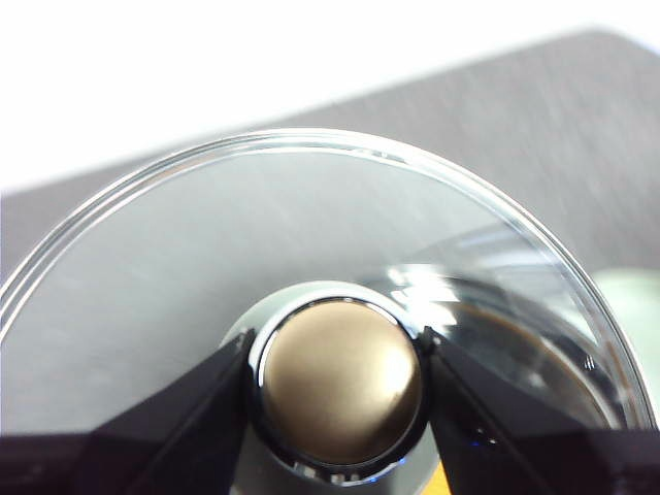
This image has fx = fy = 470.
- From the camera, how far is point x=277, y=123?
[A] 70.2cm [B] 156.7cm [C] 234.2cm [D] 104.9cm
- [A] 70.2cm
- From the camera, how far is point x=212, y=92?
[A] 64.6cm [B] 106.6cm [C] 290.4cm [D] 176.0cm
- [A] 64.6cm
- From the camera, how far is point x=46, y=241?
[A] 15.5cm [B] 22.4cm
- [A] 15.5cm
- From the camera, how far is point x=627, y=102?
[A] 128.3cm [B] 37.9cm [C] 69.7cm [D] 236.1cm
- [C] 69.7cm
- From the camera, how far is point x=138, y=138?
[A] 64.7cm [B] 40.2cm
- [A] 64.7cm
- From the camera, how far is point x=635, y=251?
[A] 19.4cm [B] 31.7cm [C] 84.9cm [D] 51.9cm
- [D] 51.9cm
